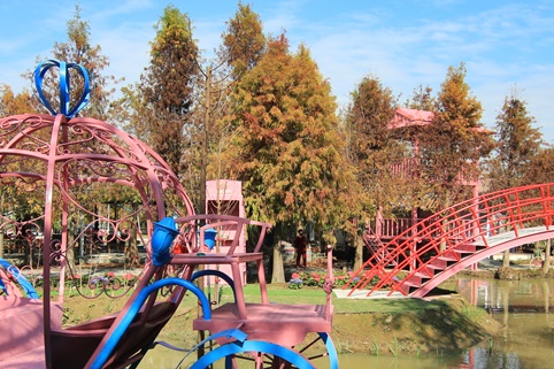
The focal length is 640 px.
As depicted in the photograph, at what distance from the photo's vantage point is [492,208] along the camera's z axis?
13402mm

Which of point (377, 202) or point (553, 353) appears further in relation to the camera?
point (377, 202)

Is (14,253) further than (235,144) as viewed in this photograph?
Yes

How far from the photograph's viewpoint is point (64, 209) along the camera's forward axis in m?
5.13

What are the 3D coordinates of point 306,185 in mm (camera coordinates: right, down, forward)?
(713, 47, 15583)

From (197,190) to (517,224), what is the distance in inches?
265

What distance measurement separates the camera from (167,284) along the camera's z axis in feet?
11.8

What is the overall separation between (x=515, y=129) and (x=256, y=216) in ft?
40.4

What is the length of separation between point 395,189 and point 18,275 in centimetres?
1452

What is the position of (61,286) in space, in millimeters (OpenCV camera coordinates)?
(-1757, 838, 5168)

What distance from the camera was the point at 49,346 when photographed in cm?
374

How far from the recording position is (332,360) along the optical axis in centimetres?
450

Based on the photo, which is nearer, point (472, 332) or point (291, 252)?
point (472, 332)

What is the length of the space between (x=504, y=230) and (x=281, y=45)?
9717mm

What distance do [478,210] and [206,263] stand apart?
1044 centimetres

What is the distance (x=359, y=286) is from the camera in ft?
47.9

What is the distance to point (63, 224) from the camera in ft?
17.4

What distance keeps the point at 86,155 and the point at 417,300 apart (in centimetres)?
1043

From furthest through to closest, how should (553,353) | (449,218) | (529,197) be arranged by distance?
(529,197) → (449,218) → (553,353)

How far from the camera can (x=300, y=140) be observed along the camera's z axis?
50.8 ft

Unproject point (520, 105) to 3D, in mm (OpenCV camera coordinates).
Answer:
(8871, -2853, 23695)

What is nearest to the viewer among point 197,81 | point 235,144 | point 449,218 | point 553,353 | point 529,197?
point 553,353

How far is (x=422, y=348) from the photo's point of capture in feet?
36.1
